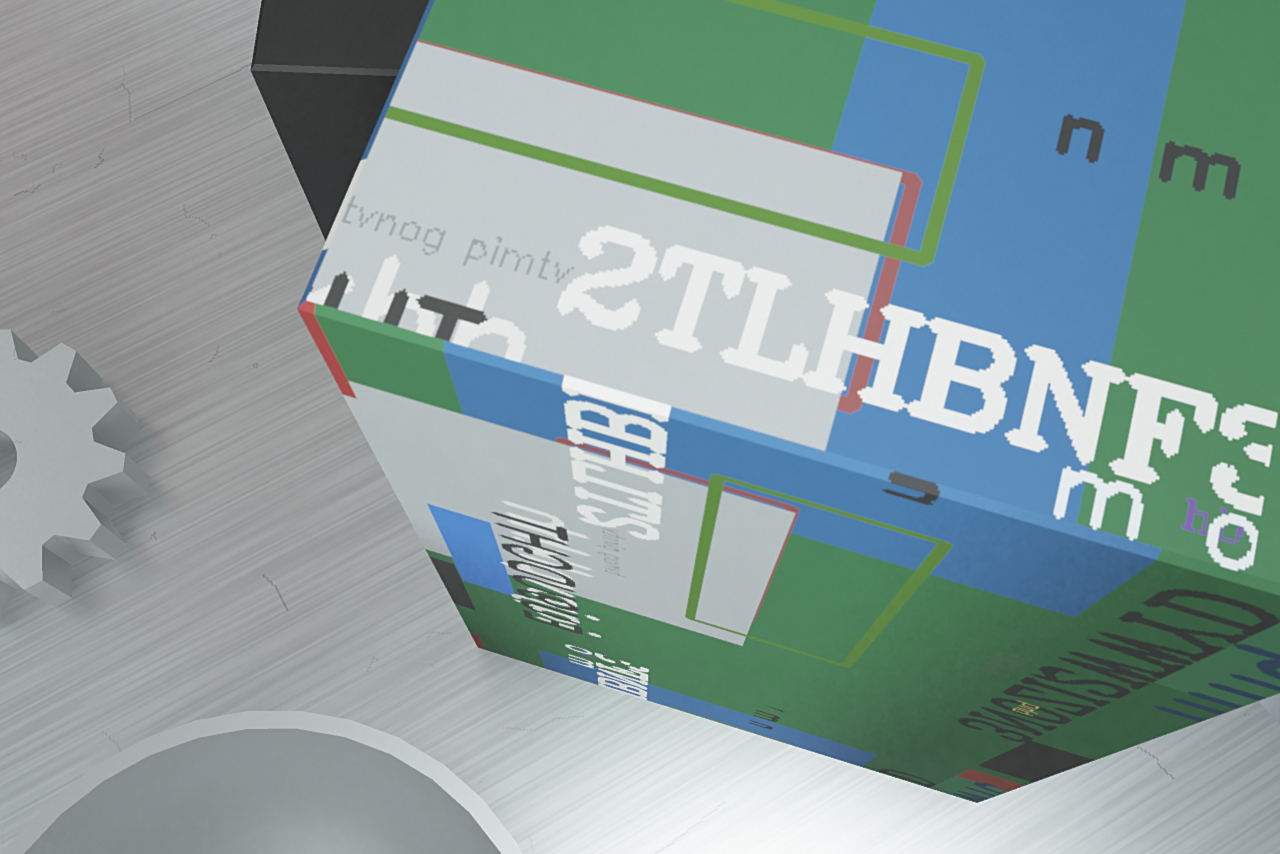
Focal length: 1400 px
Operator: Compare the depth of the point at (x=1145, y=355) and the point at (x=391, y=438). Which is farther?
Robot: Of the point at (x=1145, y=355) and the point at (x=391, y=438), the more remote from the camera is the point at (x=391, y=438).
Operator: How far is it from the point at (x=391, y=438) over to the point at (x=1145, y=355), in cm?
Robot: The estimated distance from the point at (x=1145, y=355) to the point at (x=391, y=438) is 8 centimetres.
Operator: What distance is the point at (x=499, y=531) from the camera at, in cm?
Robot: The point at (x=499, y=531) sits 18 centimetres from the camera.
Operator: In this picture, how far from the camera is the point at (x=37, y=173), in cm?
Robot: The estimated depth of the point at (x=37, y=173) from the camera is 32 centimetres.
Operator: Distance from the point at (x=363, y=457) to the point at (x=760, y=841), in cm?
Robot: The vector from the point at (x=760, y=841) to the point at (x=363, y=457) has a length of 11 centimetres.
Operator: How far away from the viewer does the point at (x=760, y=841) sit, in cm?
Robot: From the viewpoint of this photo, the point at (x=760, y=841) is 27 centimetres away.
Operator: Next: the point at (x=363, y=457) or the point at (x=550, y=329), which is closer to the camera?
Robot: Of the point at (x=363, y=457) and the point at (x=550, y=329), the shallower in depth is the point at (x=550, y=329).
Operator: What's the 3D distance the point at (x=550, y=329) to the point at (x=37, y=173), in cm?
Robot: As the crow flies, the point at (x=550, y=329) to the point at (x=37, y=173) is 23 centimetres.
